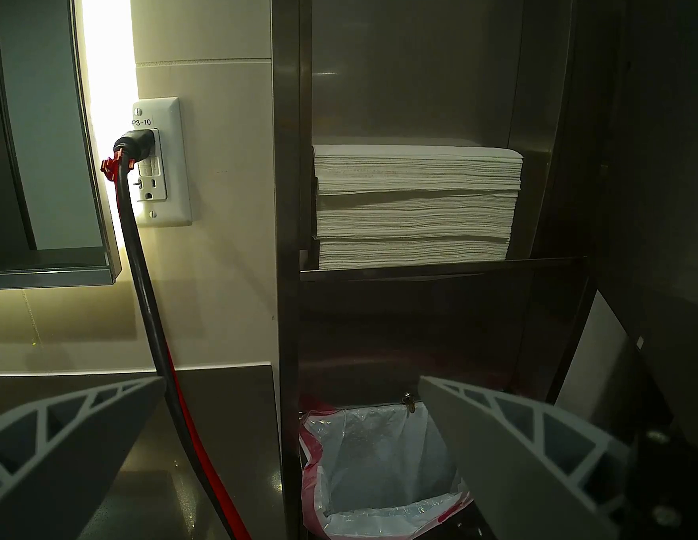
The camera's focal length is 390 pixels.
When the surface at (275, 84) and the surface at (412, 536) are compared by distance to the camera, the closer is the surface at (275, 84).
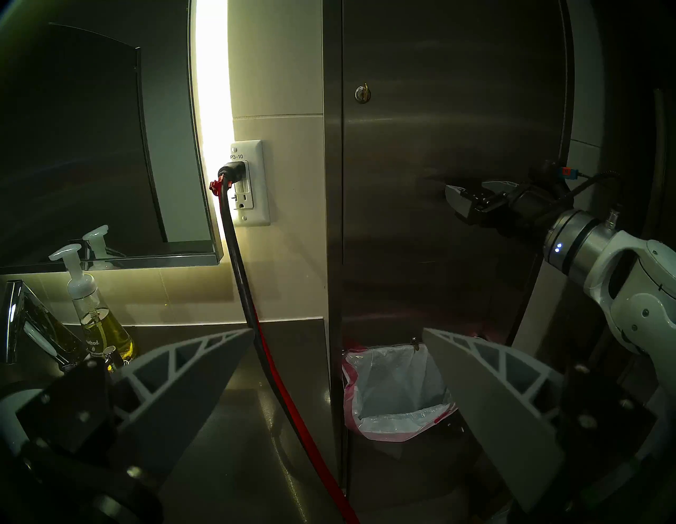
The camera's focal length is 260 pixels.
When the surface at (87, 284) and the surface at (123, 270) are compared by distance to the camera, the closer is the surface at (87, 284).
